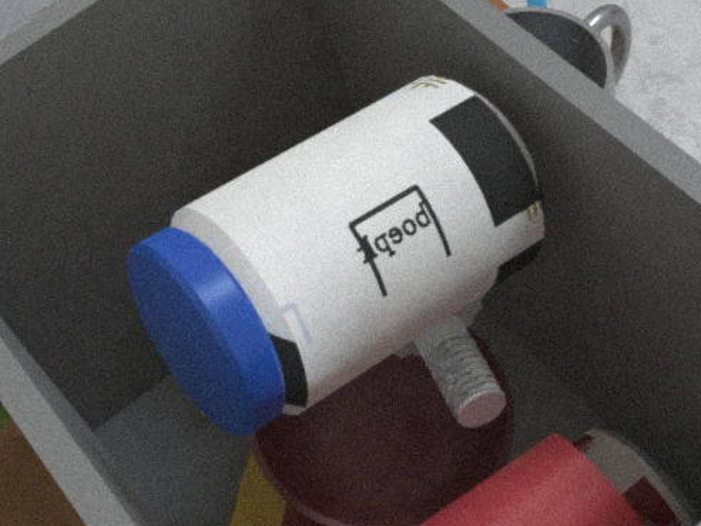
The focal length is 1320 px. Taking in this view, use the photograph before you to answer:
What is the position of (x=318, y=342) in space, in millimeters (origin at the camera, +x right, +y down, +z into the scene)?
(-10, 24, 395)

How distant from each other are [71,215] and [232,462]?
145 mm

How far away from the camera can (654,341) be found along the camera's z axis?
471 millimetres

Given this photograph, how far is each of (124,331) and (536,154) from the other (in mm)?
230

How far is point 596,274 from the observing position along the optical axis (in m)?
0.478

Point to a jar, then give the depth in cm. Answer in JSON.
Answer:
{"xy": [338, 253], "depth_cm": 39.6}

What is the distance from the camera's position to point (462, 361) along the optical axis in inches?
18.54

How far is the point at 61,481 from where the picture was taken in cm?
36.8

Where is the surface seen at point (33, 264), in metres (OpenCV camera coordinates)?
(-0.128, 0.001, 0.536)

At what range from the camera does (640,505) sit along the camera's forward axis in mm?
490

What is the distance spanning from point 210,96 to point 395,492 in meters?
0.176

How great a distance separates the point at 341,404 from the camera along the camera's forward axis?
531mm

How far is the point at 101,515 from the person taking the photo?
1.179 ft

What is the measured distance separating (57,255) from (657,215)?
255 mm

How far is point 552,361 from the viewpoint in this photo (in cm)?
58.9
